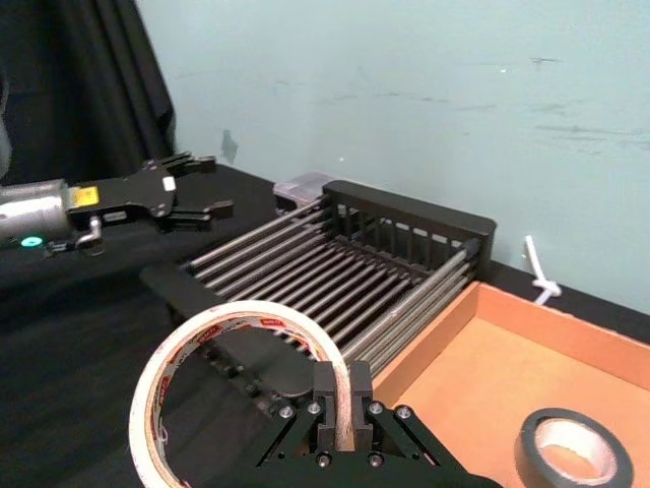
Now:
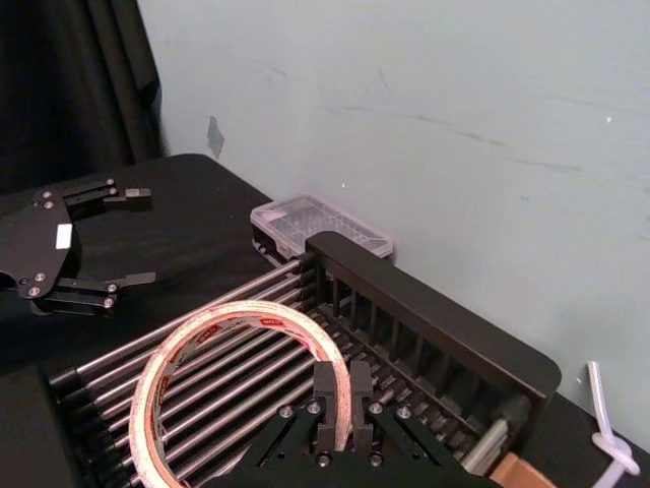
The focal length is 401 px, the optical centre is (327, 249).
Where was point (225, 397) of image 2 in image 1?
[282, 290]
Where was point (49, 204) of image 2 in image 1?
[154, 167]
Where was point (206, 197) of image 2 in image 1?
[230, 190]
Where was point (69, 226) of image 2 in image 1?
[171, 177]
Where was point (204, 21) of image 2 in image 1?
[216, 54]
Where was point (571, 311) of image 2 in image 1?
[508, 204]
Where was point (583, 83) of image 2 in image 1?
[485, 52]
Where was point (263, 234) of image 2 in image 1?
[285, 200]
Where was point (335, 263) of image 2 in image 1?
[347, 197]
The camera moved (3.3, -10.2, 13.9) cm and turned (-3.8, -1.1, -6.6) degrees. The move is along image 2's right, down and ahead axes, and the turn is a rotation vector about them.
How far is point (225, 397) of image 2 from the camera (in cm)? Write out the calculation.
In image 1: (282, 290)
Lens distortion: small
Corrected for the turn = (282, 290) rotated by (3.8, 1.1, 6.6) degrees = (287, 258)
Parallax in y = 258 - 397 = -139 px
Pixels from centre = 258 - 249 = 9 px
Depth = (focal length * move down - pixels from centre * move ahead) / parallax = (401 * (-10.2) - 9 * 13.9) / (-139) = (-4090.2 - 125.1) / (-139) = -4215.3 / (-139) = 30.3 cm
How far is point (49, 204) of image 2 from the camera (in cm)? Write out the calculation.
In image 1: (154, 167)
Lens distortion: small
Corrected for the turn = (154, 167) rotated by (3.8, 1.1, 6.6) degrees = (172, 120)
Parallax in x = 172 - 49 = 123 px
Pixels from centre = 172 - 327 = -155 px
Depth = (focal length * move right - pixels from centre * move ahead) / parallax = (401 * 3.3 - (-155) * 13.9) / 123 = (1323.3 - (-2154.5)) / 123 = 3477.8 / 123 = 28.3 cm
